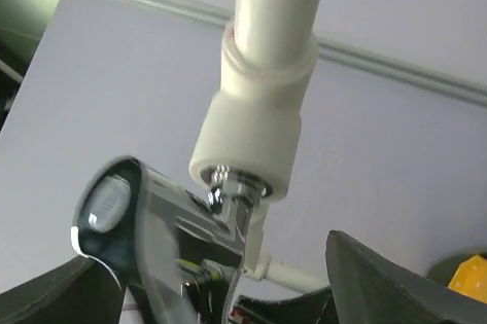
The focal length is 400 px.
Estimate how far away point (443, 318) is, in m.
0.069
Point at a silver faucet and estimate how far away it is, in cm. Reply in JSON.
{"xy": [170, 273], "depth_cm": 10.8}
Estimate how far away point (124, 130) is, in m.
0.780
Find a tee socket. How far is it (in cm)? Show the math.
Pixel: (247, 144)
Edges: (211, 101), (301, 121)
Apparent span = √((301 − 211)² + (121 − 101)²) = 92 px
Real span ≈ 3.5 cm
Distance from the camera = focal length × real span / apparent span = 400 × 3.5 / 92 = 15.2 cm
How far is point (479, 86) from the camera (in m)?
0.735
